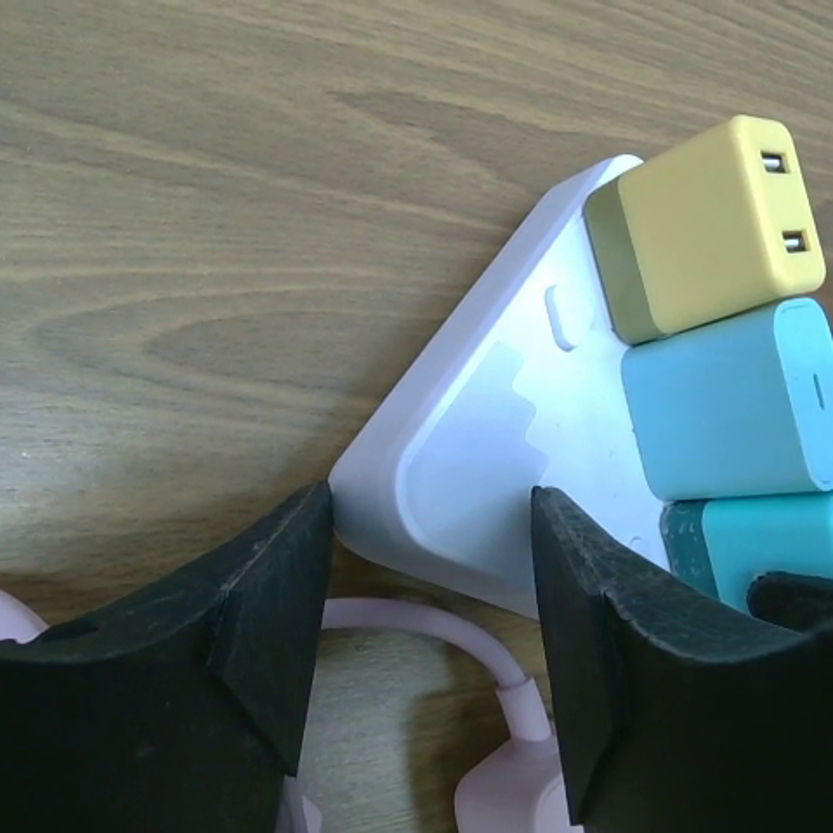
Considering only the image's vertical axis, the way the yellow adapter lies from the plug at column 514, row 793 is up.
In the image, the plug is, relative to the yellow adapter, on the left.
